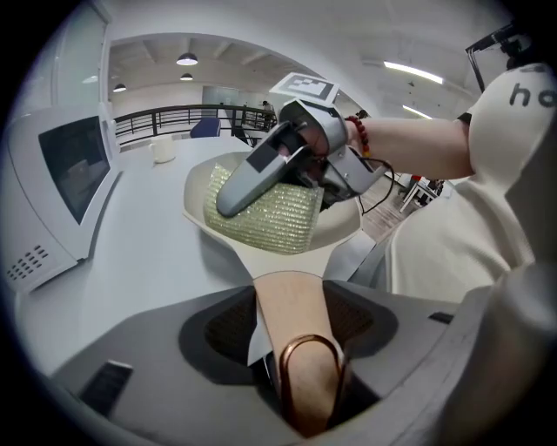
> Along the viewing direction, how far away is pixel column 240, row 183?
roughly 4 in
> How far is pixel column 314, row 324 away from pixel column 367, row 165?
roughly 6 in
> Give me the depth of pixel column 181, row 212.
roughly 9 in
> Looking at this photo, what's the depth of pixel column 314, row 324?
roughly 3 in
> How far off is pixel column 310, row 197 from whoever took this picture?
roughly 5 in
